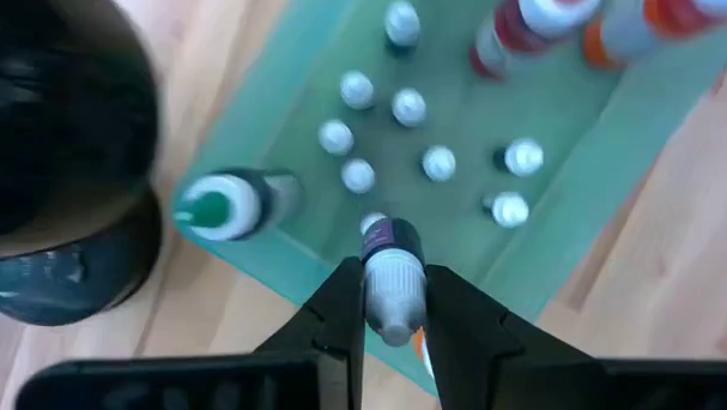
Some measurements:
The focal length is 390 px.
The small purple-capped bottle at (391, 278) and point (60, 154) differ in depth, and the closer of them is the small purple-capped bottle at (391, 278).
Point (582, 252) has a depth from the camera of 10 in.
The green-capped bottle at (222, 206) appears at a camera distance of 6 in.
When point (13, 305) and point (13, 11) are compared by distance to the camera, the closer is point (13, 11).
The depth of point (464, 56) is 10 in.
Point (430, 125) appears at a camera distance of 10 in.
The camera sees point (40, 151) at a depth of 5 in.
